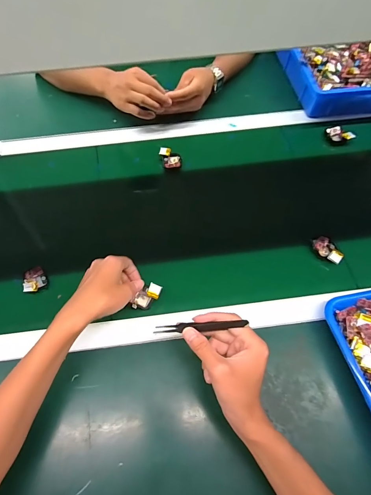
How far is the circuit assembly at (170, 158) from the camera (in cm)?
59.9
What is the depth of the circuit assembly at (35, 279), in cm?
49.1
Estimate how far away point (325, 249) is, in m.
0.496
